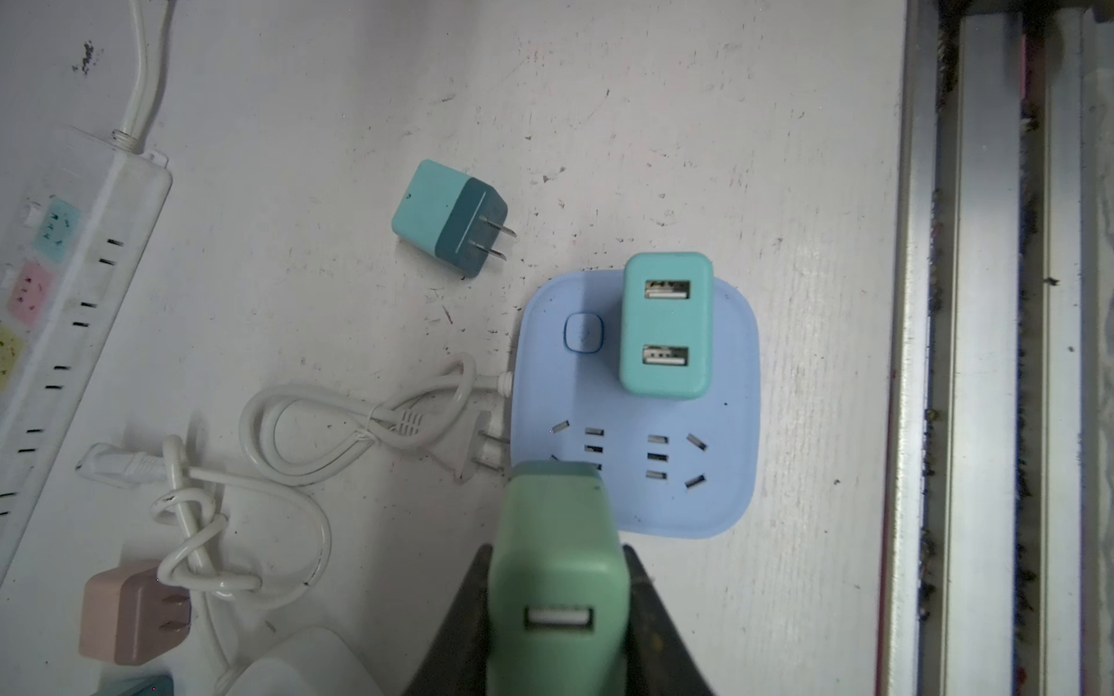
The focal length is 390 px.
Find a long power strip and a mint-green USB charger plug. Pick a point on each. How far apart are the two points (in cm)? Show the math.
Long power strip: at (122, 192), depth ~ 25.3 cm
Mint-green USB charger plug: at (667, 281), depth ~ 11.5 cm
Difference in the image plane ~ 32.1 cm
Depth difference = 25.3 - 11.5 = 13.8 cm
Distance = sqrt(difference in the image plane**2 + depth difference**2) = sqrt(32.1**2 + 13.8**2) = 34.9 cm
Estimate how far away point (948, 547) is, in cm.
15.3
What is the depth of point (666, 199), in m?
0.19
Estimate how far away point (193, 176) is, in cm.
27.2
